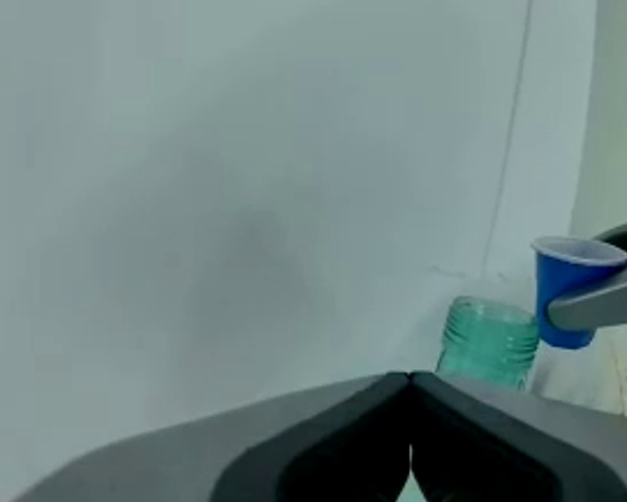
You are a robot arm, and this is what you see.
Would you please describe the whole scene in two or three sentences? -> The view looks past a grey and black gripper at the bottom edge toward a mostly plain, pale surface. On the right, a grey gripper finger reaches in from the edge and holds a blue cup, close to a see-through green container with a ridged neck. A thin line runs down the pale background above them.
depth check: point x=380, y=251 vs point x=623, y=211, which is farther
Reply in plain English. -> Depth comparison of point x=380, y=251 and point x=623, y=211: the farther is point x=623, y=211.
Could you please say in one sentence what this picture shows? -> A blue cup with a white inside is held by a grey gripper near a clear green container, with another dark-tipped gripper in the foreground.
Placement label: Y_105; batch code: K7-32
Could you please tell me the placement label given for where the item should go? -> Y_105
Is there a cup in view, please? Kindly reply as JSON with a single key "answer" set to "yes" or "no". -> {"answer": "yes"}
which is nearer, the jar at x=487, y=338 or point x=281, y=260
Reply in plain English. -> Comparing the jar at x=487, y=338 with point x=281, y=260, the nearer to the camera is the jar at x=487, y=338.
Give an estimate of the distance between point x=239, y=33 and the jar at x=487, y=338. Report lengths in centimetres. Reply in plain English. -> The distance from point x=239, y=33 to the jar at x=487, y=338 is 35 cm.
